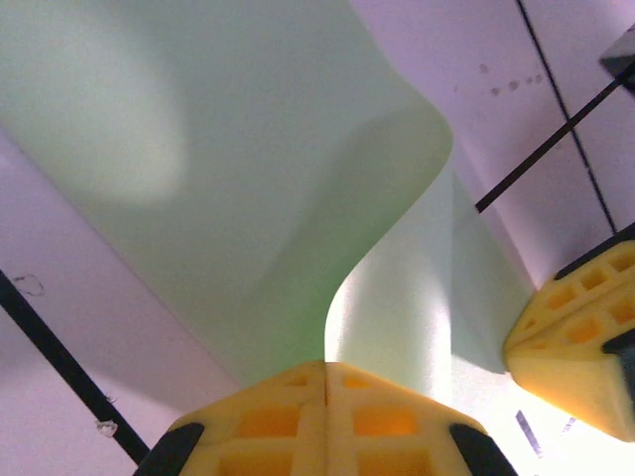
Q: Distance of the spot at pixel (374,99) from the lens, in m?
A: Approx. 0.124 m.
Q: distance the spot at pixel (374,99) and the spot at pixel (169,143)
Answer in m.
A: Approx. 0.065 m.
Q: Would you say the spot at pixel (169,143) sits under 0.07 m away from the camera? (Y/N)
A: N.
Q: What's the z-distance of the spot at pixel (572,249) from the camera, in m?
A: Approx. 0.168 m.
